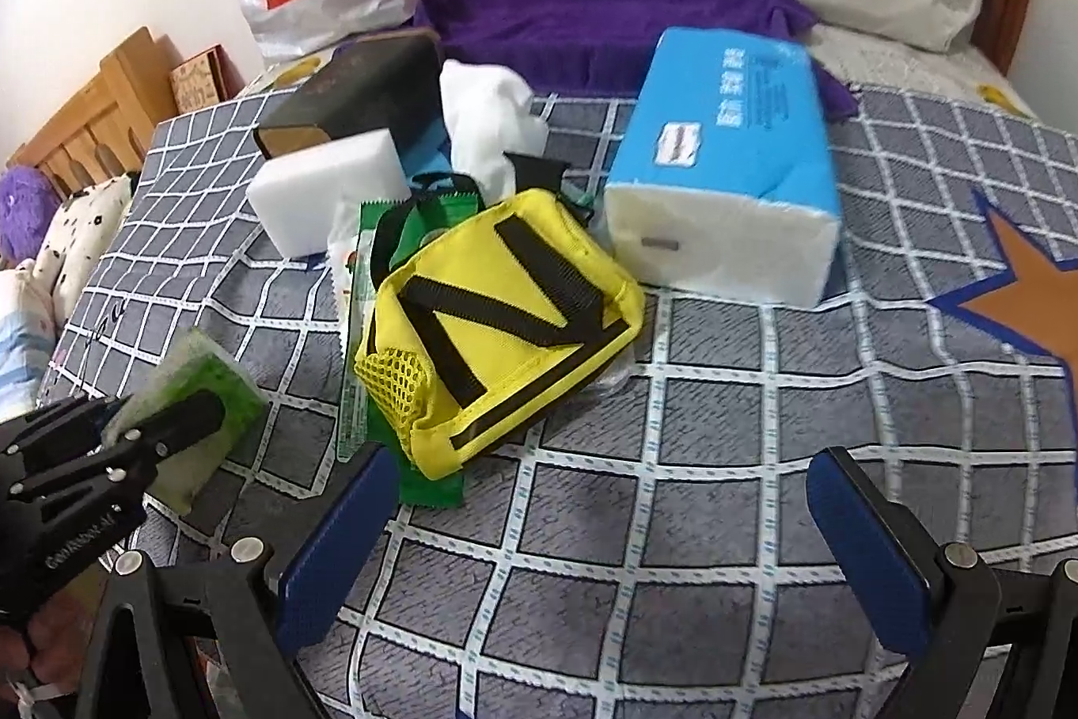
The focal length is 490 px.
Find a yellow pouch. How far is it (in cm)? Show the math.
Location: (510, 307)
Edge pixels: (377, 405), (597, 245)
Size in the image = sqrt((597 - 377)^2 + (405 - 245)^2) = 272 px
True size ≈ 9.8 cm
Depth = focal length * true size / size in the image = 490 * 9.8 / 272 = 17.7 cm
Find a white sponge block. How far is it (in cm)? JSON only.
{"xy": [295, 192], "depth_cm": 20.3}
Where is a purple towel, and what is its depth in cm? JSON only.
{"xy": [506, 28], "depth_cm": 38.9}
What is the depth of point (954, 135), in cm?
26.2
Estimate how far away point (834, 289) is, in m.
0.196
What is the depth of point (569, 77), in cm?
30.3
